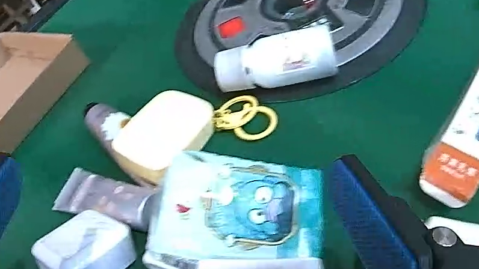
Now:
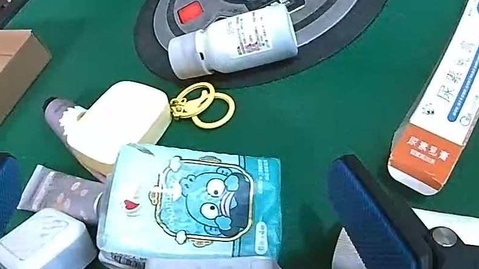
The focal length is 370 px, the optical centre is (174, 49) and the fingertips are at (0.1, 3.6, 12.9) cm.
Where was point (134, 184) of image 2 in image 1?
[186, 189]
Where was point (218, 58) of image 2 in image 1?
[263, 74]
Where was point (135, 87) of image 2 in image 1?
[182, 97]
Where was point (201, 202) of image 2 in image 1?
[249, 208]
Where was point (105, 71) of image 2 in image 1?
[145, 80]
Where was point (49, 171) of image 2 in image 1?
[89, 174]
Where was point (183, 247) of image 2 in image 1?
[232, 250]
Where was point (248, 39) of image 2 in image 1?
[293, 57]
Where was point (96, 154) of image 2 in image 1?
[141, 160]
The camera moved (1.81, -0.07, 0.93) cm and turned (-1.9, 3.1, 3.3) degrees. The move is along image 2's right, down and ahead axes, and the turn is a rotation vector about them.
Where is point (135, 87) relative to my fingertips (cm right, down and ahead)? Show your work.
Same point in image 1: (182, 97)
Lens distortion: small
Corrected for the turn = (182, 97) rotated by (1.9, -3.1, -3.3) degrees = (164, 85)
Shift in x = 164 - 135 = 29 px
Pixels from centre = 164 - 174 = -10 px
Depth = (focal length * move right - pixels from centre * move ahead) / shift = (370 * 1.81 - (-10) * 0.93) / 29 = (669.7 - (-9.3)) / 29 = 679 / 29 = 23.4 cm
Right of the camera = (x - centre x) * depth / focal length = (135 - 174) * 23.4 / 370 = -2.5 cm
Down from the camera = (y - centre y) * depth / focal length = (87 - 49) * 23.4 / 370 = 2.4 cm
From the fingertips = (right, down, depth) - fingertips = (-2.5, 2.4, 23.4) - (0.1, 3.6, 12.9) = (-2.6, -1.2, 10.5) cm
Between the fingers? no
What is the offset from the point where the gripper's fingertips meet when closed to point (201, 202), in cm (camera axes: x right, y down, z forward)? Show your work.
Same point in image 1: (249, 208)
Lens distortion: too large to triangulate
Estimated depth ~ 14.9 cm
Right of the camera ~ 1.2 cm
Down from the camera ~ 6.6 cm
From the fingertips = (right, down, depth) - fingertips = (1.2, 6.6, 14.9) - (0.1, 3.6, 12.9) = (1.1, 3.0, 2.0) cm
Between the fingers? no
